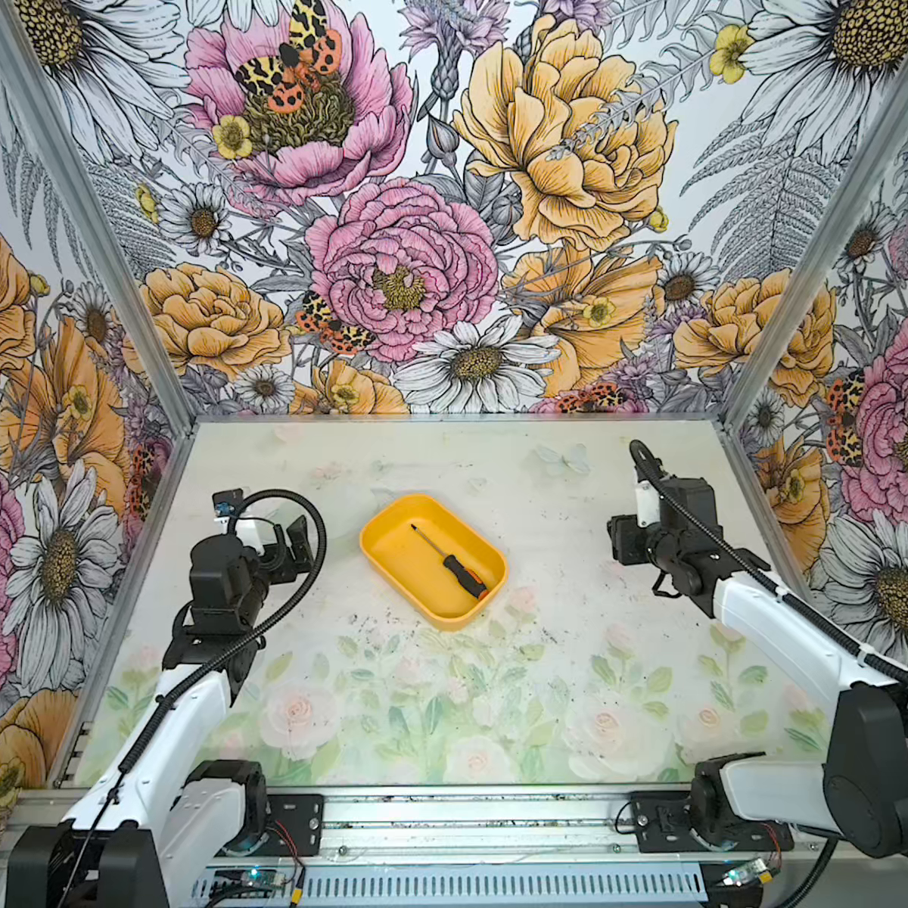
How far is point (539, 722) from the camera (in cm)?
84.2
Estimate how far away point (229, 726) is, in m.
0.840
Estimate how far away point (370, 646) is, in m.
0.916
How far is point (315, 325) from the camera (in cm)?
110.5
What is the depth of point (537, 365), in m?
1.179
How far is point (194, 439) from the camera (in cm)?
121.6
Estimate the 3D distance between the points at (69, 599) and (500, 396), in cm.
86.6
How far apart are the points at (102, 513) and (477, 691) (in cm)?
69.1
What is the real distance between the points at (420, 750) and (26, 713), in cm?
54.6
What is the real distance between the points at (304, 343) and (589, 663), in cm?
77.8
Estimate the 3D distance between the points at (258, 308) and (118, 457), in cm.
36.9
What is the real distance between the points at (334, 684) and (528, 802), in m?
0.322
